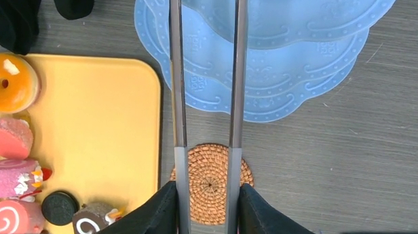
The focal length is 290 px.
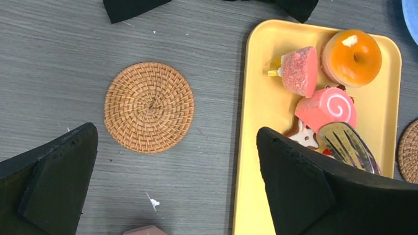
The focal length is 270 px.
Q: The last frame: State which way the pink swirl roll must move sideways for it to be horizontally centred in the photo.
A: left
